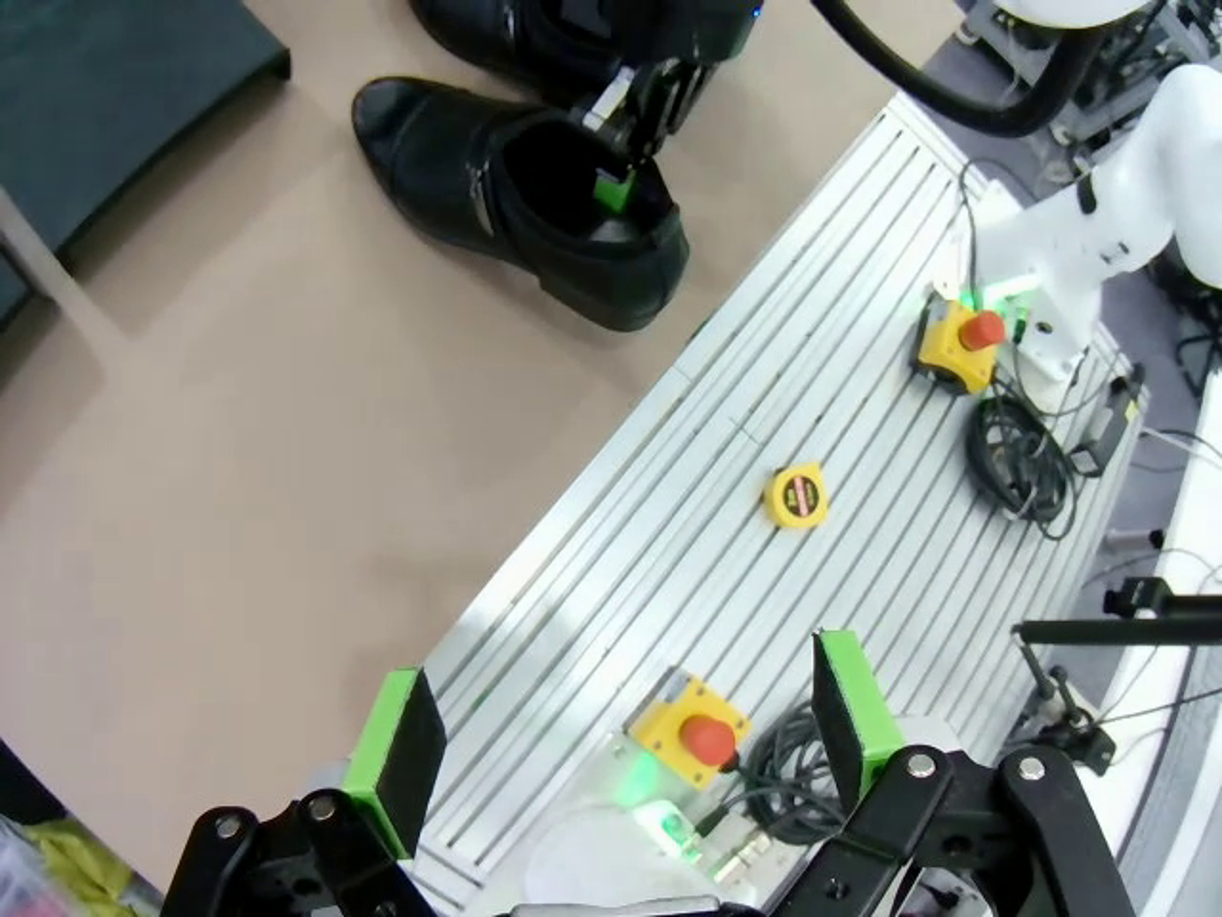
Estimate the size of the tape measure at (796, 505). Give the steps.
Physical span ≈ 5.5 cm
Opposite edges: (789, 469), (801, 527)
Apparent span = √((801 - 789)² + (527 - 469)²) = 59 px
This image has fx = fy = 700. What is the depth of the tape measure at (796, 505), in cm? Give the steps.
Depth = focal length × physical span / apparent span = 700 × 5.5 / 59 = 65.3 cm
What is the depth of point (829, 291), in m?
0.698
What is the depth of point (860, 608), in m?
0.667
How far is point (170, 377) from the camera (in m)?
0.399
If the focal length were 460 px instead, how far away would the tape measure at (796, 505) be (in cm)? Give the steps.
Depth = focal length × physical span / apparent span = 460 × 5.5 / 59 = 42.9 cm
